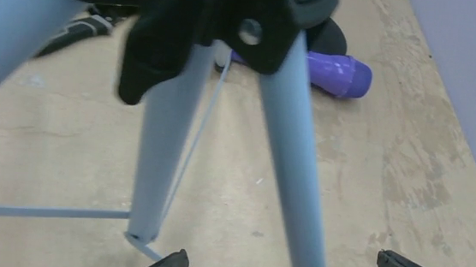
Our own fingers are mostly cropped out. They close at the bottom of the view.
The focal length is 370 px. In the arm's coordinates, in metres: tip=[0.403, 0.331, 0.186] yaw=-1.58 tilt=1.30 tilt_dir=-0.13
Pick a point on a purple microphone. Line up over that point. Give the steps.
Purple microphone: at (341, 74)
Spot straight below the gripper: (282, 261)
Offset right in the image ≈ 0.129 m
Offset up in the image ≈ 0.267 m
Image right, in the arm's axes = (cos(yaw), sin(yaw)) = (cos(-1.58), sin(-1.58)) = (-0.009, -1.000)
Image up, in the arm's axes = (-sin(yaw), cos(yaw)) = (1.000, -0.009)
Move = offset right * image right + offset up * image up = 0.129 * (-0.009, -1.000) + 0.267 * (1.000, -0.009) = (0.266, -0.131) m
Target = tip + move = (0.403, 0.331) + (0.266, -0.131) = (0.669, 0.200) m
Distance to move = sqrt(0.266^2 + (-0.131)^2) = 0.297 m
Already lined up (within 0.02 m)? 0.297 >= 0.02, so no
